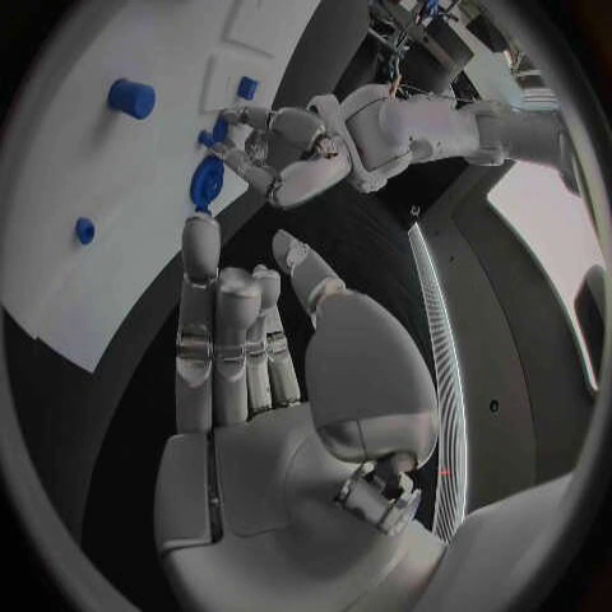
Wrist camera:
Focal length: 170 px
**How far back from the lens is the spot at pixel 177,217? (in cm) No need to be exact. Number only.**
19

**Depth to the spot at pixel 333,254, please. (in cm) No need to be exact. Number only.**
114

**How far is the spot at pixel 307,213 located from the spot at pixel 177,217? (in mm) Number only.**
1101

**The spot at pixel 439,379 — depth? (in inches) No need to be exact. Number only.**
49

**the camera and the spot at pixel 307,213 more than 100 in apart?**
no

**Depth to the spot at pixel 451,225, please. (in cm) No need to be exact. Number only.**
150

